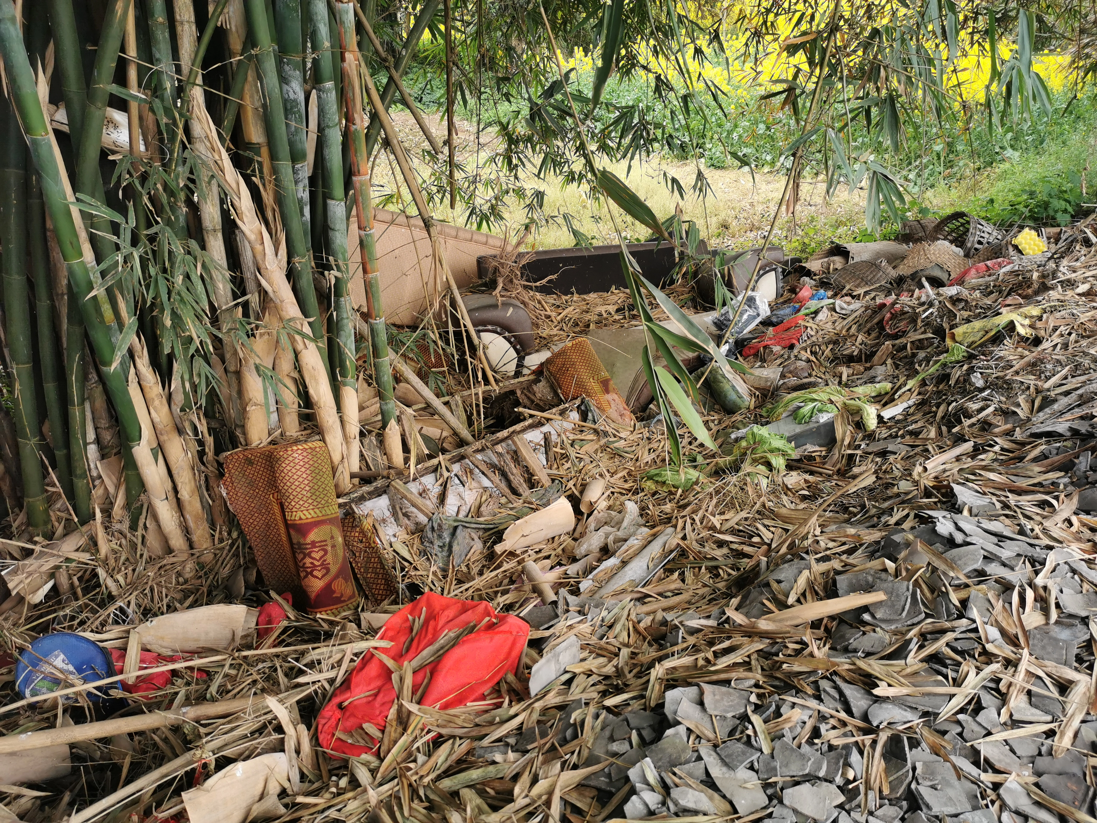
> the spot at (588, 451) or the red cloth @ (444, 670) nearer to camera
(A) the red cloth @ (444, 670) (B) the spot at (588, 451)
(A) the red cloth @ (444, 670)
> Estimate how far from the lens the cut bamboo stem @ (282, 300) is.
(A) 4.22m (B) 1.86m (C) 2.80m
(B) 1.86m
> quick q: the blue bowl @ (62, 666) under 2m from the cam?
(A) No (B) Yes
(B) Yes
